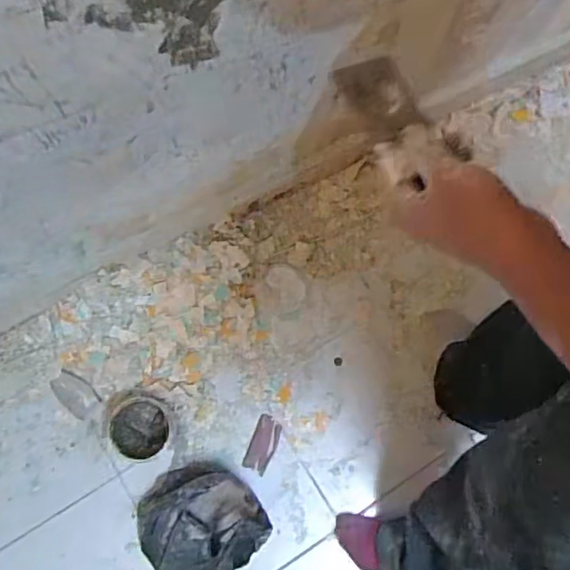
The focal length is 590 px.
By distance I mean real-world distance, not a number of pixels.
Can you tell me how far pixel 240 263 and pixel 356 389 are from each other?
32.8 centimetres

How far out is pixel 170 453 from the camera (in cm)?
109.2

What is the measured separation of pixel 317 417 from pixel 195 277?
355mm

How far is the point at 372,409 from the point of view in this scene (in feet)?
3.697

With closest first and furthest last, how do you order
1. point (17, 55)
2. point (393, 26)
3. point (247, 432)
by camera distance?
point (17, 55) → point (393, 26) → point (247, 432)

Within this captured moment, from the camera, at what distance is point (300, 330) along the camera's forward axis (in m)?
1.164

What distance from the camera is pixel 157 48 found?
2.177 ft

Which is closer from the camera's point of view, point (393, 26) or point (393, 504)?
point (393, 26)

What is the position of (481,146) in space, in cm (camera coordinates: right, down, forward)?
(42.5, -29.9, 127.5)

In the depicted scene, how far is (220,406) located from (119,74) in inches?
25.59

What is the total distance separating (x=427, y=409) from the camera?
43.79 inches

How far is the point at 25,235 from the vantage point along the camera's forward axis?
35.52 inches

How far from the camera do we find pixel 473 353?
1131 mm

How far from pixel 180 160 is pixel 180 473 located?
559 mm

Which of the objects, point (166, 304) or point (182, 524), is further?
point (166, 304)

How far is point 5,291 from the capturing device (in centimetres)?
101.9

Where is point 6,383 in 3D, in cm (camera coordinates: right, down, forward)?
(-52.9, 18.8, 112.3)

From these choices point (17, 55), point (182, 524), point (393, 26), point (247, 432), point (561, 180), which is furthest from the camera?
point (561, 180)

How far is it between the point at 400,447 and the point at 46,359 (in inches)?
27.24

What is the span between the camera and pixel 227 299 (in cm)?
112.7

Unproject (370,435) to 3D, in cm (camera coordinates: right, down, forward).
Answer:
(16.1, 28.4, 111.5)

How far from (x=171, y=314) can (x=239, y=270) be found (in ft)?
0.502

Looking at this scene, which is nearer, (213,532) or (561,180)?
(213,532)
